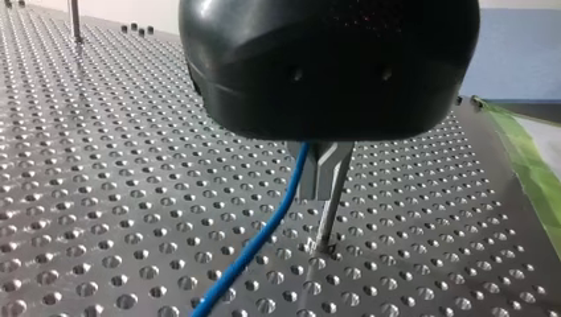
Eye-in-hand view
what is distance of point (524, 73) to the camera
(1) 11.2 cm
(2) 37.1 cm
(3) 20.4 cm
(4) 67.6 cm
Answer: (4) 67.6 cm
Tell me the distance between the camera and point (117, 147).
(1) 8.3 cm
(2) 30.7 cm
(3) 19.8 cm
(4) 12.8 cm
Answer: (2) 30.7 cm
Compute the depth of point (135, 258) in camera coordinates.
(1) 21.1 cm
(2) 31.4 cm
Answer: (1) 21.1 cm
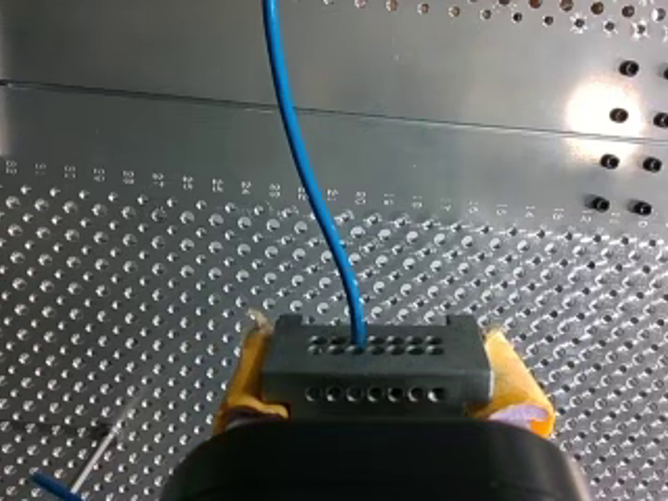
what is distance of point (1, 92) to the camera
(1) 155.6 cm
(2) 296.0 cm
(3) 43.0 cm
(4) 81.8 cm
Answer: (3) 43.0 cm
Tell me the distance between the camera and point (643, 293).
(1) 45.0 cm
(2) 24.1 cm
(3) 83.9 cm
Answer: (1) 45.0 cm
Compute the depth of point (72, 151) in camera coordinates.
(1) 95.2 cm
(2) 43.9 cm
Answer: (2) 43.9 cm
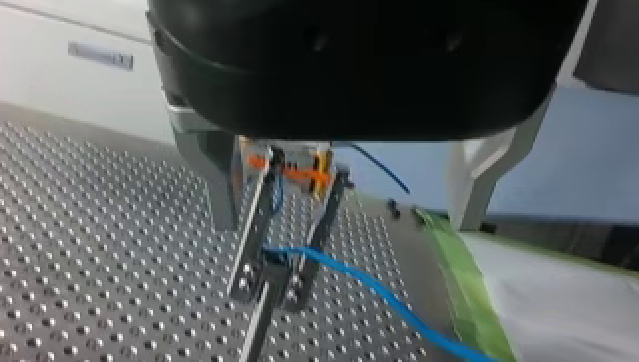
what is distance of point (0, 267) to the camera
(1) 12.2 cm
(2) 38.4 cm
(3) 68.1 cm
(4) 21.6 cm
Answer: (2) 38.4 cm
Tell me the distance between the camera and point (428, 249).
(1) 61.6 cm
(2) 33.4 cm
(3) 18.2 cm
Answer: (1) 61.6 cm
Compute the depth of point (86, 12) in camera coordinates.
(1) 166.7 cm
(2) 110.3 cm
Answer: (2) 110.3 cm
